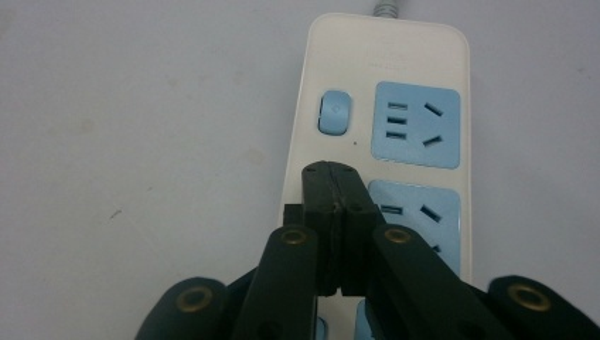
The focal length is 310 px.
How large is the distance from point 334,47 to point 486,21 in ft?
0.33

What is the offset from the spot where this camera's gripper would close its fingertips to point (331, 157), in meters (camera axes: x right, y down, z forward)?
(0.004, -0.011, 0.007)

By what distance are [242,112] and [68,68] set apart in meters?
0.10

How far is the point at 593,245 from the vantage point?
13.6 cm

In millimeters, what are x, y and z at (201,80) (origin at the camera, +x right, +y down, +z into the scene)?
(-52, -48, 163)

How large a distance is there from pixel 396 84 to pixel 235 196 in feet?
0.29

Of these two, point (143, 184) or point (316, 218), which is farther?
point (143, 184)

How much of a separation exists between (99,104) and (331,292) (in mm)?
154

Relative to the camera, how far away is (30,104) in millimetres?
161

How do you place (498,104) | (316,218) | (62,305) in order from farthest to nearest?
1. (498,104)
2. (62,305)
3. (316,218)

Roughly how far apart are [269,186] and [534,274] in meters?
0.12

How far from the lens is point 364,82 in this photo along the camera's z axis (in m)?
0.13

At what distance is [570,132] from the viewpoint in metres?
0.15

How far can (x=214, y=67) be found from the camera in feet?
0.54

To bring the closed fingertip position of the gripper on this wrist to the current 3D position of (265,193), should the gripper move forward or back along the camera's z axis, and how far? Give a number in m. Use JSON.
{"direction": "forward", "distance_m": 0.033}

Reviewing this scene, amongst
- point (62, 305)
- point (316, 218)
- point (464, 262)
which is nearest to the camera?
point (316, 218)

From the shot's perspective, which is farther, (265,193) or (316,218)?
(265,193)

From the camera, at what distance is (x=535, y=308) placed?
54 mm

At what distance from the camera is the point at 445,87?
0.414ft

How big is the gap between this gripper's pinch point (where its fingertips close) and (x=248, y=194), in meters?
0.05

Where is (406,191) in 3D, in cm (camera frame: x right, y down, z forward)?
(4.0, 0.8, 11.4)

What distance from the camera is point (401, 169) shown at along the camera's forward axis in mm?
116

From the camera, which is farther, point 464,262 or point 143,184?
point 143,184

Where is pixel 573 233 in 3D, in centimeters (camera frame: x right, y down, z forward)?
(12.4, 2.9, 13.8)

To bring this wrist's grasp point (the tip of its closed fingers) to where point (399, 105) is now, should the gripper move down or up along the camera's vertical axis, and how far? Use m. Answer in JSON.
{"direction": "up", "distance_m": 0.032}

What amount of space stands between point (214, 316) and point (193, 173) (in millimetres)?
105

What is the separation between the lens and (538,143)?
0.492ft
